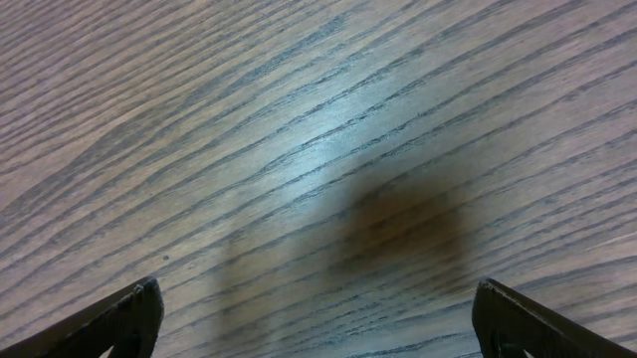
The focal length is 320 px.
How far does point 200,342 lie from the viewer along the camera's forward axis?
14.0cm

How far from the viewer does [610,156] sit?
114 mm

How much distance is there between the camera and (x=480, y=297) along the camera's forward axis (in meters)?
0.091

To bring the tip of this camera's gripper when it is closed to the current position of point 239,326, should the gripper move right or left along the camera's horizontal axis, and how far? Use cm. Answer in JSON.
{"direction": "left", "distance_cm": 3.2}

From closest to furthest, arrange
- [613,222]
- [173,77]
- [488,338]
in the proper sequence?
1. [488,338]
2. [613,222]
3. [173,77]

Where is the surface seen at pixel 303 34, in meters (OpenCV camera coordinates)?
(-0.005, -0.058, 0.131)

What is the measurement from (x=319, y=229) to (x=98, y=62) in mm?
126

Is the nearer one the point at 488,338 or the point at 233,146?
the point at 488,338

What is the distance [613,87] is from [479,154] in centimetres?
5.1

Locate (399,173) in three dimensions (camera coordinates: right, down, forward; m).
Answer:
(0.033, -0.002, 0.126)

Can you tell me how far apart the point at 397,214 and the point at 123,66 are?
0.445 feet

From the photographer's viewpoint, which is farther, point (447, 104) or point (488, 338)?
point (447, 104)

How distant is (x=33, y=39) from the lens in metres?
0.151

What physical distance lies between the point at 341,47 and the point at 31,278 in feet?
0.587

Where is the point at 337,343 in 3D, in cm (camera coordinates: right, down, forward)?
(0.9, 6.7, 13.0)

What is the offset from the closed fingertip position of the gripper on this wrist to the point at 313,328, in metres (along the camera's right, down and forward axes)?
(-0.001, 0.027, 0.037)

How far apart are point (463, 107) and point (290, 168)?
0.233 feet

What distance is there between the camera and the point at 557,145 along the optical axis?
0.383ft

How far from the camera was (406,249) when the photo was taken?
0.412 feet

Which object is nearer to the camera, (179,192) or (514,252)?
(514,252)

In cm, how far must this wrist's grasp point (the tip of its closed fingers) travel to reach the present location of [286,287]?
4.2

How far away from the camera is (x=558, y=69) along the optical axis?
116mm

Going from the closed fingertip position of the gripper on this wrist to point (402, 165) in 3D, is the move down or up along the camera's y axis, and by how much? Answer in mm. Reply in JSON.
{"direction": "up", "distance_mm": 40}

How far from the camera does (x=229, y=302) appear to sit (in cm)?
13.7

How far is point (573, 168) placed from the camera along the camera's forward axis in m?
0.116

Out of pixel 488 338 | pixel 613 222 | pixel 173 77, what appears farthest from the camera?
pixel 173 77
